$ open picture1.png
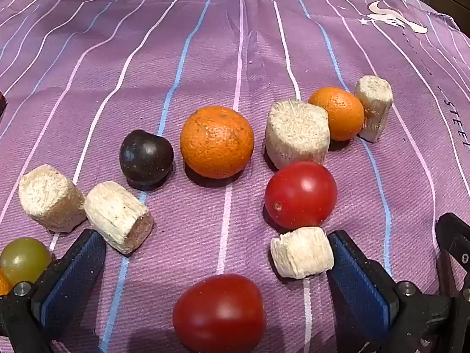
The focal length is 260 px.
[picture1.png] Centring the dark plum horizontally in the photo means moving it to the right.
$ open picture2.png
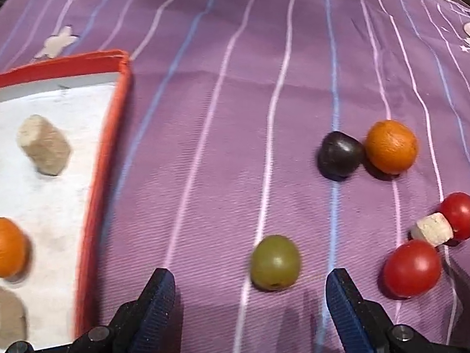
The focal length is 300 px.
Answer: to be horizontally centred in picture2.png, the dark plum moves left.
